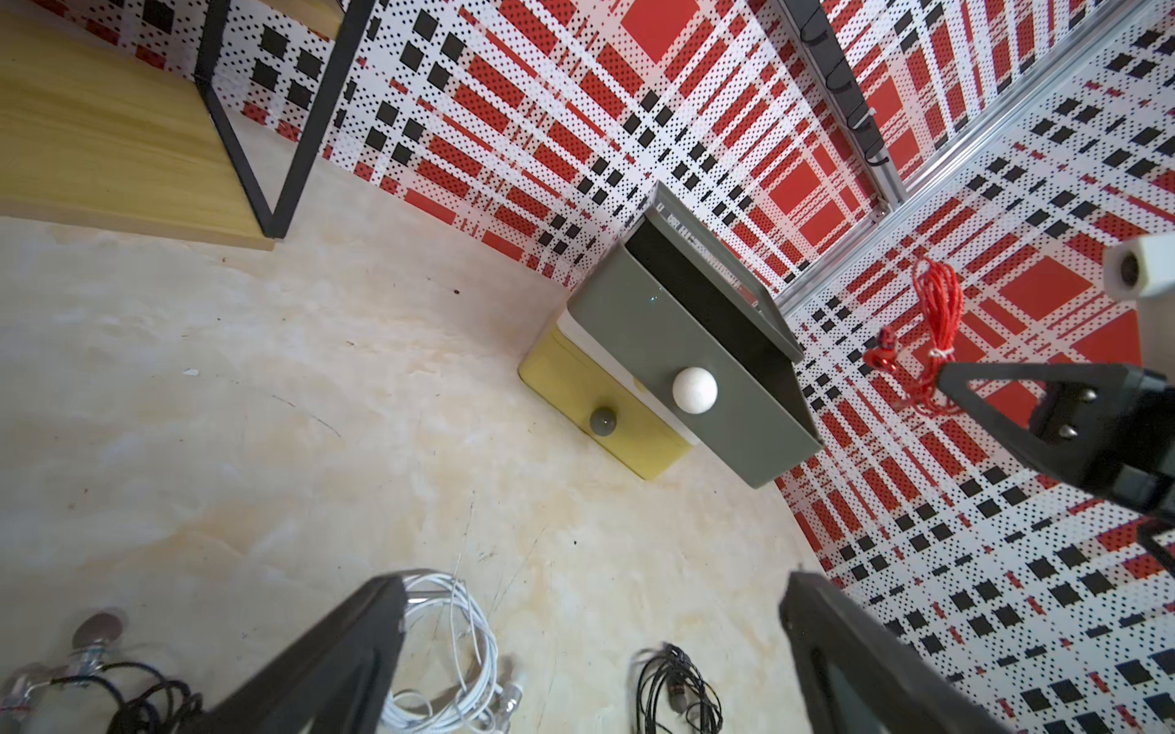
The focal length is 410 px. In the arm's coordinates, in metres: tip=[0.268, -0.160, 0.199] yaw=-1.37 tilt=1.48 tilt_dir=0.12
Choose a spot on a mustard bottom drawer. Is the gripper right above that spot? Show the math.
Mustard bottom drawer: pixel (560, 373)
Going straight down, the gripper lands: below the image
Offset right in the image ≈ 0.070 m
Offset up in the image ≈ 0.303 m
Image right, in the arm's axes = (cos(yaw), sin(yaw)) = (cos(-1.37), sin(-1.37)) = (0.199, -0.980)
Image up, in the arm's axes = (-sin(yaw), cos(yaw)) = (0.980, 0.199)
Move = offset right · image right + offset up · image up = 0.070 · (0.199, -0.980) + 0.303 · (0.980, 0.199) = (0.311, -0.008) m
New position = tip + move = (0.268, -0.160) + (0.311, -0.008) = (0.579, -0.168) m
Length of the move = √(0.311² + (-0.008)²) = 0.311 m
Lined up (within 0.02 m)? 0.311 ≥ 0.02, so no
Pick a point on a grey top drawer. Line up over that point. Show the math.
Grey top drawer: pixel (638, 322)
Going straight down, the gripper lands: below the image
Offset right in the image ≈ 0.046 m
Offset up in the image ≈ 0.190 m
Image right, in the arm's axes = (cos(yaw), sin(yaw)) = (cos(-1.37), sin(-1.37)) = (0.199, -0.980)
Image up, in the arm's axes = (-sin(yaw), cos(yaw)) = (0.980, 0.199)
Move = offset right · image right + offset up · image up = 0.046 · (0.199, -0.980) + 0.190 · (0.980, 0.199) = (0.195, -0.007) m
New position = tip + move = (0.268, -0.160) + (0.195, -0.007) = (0.463, -0.167) m
Length of the move = √(0.195² + (-0.007)²) = 0.195 m
Lined up before the move (within 0.02 m)? 0.195 ≥ 0.02, so no
